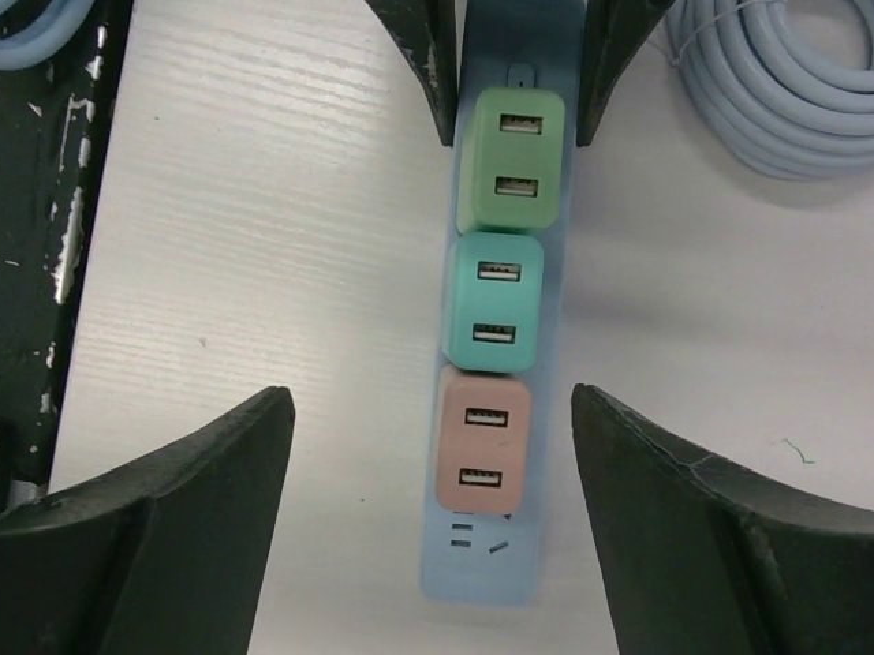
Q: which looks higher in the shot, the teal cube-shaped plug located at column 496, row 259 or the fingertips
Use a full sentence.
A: The teal cube-shaped plug located at column 496, row 259 is higher in the shot.
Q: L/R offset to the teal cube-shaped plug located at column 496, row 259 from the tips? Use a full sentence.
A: The left/right displacement of the teal cube-shaped plug located at column 496, row 259 relative to the tool tip is 0.019 m right.
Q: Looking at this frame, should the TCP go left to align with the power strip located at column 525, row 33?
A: Nope.
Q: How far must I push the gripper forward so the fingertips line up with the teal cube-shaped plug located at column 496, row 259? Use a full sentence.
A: For the fingertips to be even with the teal cube-shaped plug located at column 496, row 259, the arm must advance 0.040 m.
